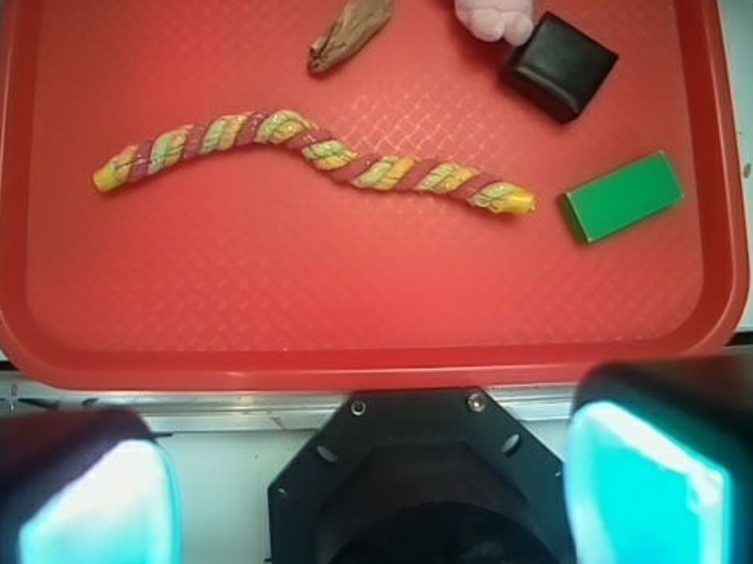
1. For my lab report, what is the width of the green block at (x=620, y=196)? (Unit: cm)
3.3 centimeters.
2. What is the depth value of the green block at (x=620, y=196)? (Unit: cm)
29.0 centimeters.
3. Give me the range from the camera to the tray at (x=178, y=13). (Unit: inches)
11.8 inches.
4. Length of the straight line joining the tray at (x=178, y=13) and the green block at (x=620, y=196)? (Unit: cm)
27.1 centimeters.
